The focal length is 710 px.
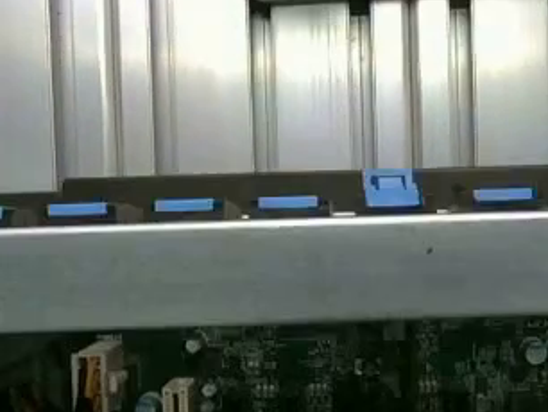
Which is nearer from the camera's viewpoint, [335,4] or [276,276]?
[276,276]

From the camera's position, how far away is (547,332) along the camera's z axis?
251 mm

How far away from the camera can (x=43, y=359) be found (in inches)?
9.93

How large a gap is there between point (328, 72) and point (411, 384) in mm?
125

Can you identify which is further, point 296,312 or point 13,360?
point 13,360

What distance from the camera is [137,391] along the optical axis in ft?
0.89

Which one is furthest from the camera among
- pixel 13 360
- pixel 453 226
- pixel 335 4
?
pixel 335 4

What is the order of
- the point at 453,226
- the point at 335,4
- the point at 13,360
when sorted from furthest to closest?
the point at 335,4
the point at 13,360
the point at 453,226

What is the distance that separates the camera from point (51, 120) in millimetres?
291

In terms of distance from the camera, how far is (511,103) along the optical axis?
0.27 meters

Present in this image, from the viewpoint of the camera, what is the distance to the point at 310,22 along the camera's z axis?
282 millimetres

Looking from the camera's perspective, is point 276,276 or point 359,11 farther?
point 359,11

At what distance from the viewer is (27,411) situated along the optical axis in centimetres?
20.6

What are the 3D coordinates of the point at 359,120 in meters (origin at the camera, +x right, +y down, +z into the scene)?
(0.034, -0.034, 0.279)

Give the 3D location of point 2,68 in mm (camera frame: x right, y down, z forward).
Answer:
(-106, -54, 295)

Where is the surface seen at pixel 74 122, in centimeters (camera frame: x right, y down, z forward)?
(-7.8, -3.3, 29.1)

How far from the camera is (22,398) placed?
20.8 cm

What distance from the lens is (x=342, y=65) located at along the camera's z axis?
280mm

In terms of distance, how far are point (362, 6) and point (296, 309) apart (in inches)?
7.70

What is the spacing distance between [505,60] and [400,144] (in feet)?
0.18

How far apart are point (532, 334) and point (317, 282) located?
0.17m
